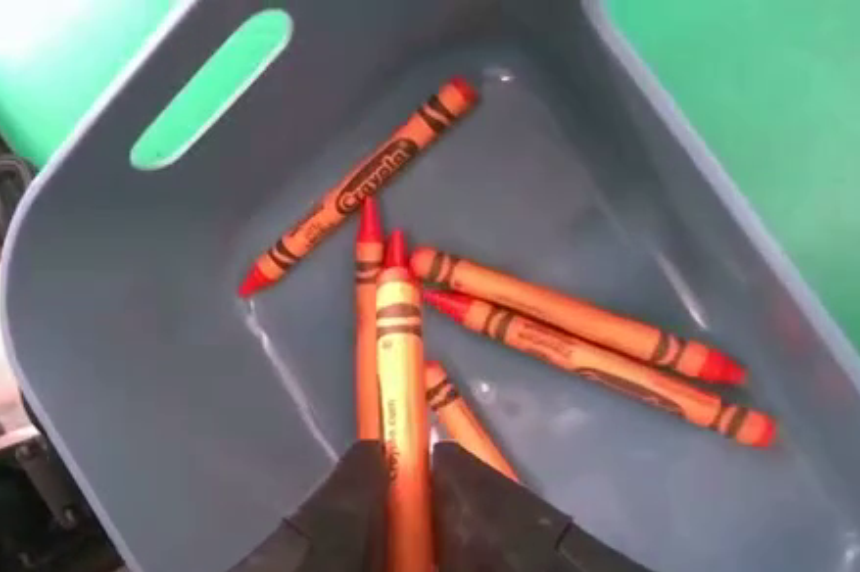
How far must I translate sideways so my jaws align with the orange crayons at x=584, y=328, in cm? About 5.1 cm right.
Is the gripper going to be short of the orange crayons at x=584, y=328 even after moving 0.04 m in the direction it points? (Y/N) Y.
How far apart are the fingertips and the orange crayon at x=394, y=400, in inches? approx 0.6 in
